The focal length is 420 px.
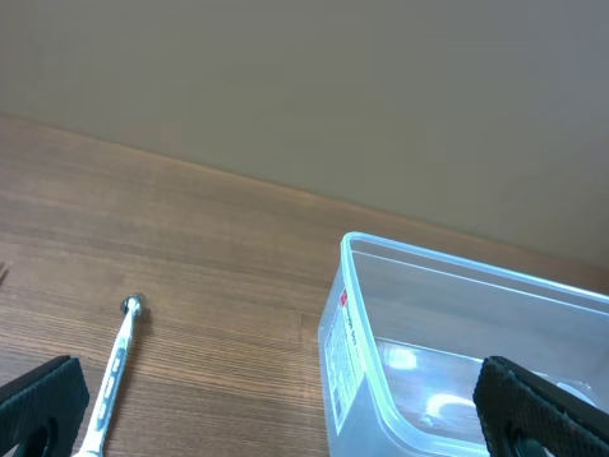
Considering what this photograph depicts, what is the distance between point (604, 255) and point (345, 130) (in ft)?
1.664

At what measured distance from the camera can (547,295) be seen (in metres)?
0.377

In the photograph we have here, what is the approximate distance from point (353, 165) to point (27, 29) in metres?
0.459

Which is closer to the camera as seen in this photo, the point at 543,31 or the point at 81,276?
the point at 81,276

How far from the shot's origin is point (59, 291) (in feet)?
1.034

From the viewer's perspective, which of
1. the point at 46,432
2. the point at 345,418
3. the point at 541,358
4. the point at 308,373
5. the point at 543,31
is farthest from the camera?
the point at 543,31

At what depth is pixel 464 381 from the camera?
378 mm

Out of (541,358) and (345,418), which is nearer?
(345,418)

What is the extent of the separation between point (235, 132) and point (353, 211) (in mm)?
206

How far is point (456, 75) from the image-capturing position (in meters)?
0.554

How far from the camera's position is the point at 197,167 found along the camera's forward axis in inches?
22.96

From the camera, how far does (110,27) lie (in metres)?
0.501

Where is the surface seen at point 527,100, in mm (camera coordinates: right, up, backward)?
(304, 175, -575)

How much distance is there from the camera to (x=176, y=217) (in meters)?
0.459

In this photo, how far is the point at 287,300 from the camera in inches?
15.64

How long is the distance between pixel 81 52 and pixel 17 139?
0.136 m

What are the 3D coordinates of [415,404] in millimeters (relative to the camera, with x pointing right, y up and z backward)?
(89, -141, -335)

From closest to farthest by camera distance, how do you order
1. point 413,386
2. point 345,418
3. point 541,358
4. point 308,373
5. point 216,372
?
1. point 345,418
2. point 216,372
3. point 308,373
4. point 413,386
5. point 541,358

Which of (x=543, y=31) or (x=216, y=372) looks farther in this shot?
(x=543, y=31)

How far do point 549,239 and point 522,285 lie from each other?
39.1 centimetres

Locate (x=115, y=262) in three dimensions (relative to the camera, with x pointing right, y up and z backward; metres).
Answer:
(-0.171, -0.031, -0.366)

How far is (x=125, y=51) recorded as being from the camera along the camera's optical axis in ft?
1.694
